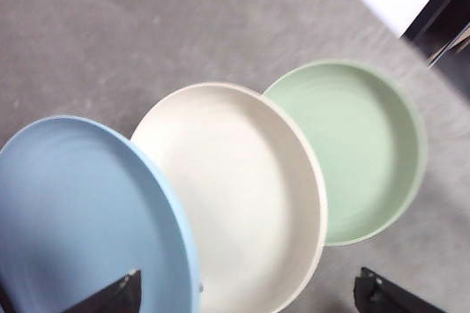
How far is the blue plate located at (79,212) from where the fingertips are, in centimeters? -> 19.5
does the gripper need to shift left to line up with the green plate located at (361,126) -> No
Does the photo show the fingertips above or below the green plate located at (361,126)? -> Below
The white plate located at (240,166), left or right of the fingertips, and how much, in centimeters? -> 0.8 to the left
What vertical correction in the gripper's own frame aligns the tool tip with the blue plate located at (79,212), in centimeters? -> 3.5 down
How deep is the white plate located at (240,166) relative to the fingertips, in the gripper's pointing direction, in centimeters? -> 21.1
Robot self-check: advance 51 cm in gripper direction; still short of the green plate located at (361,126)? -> No
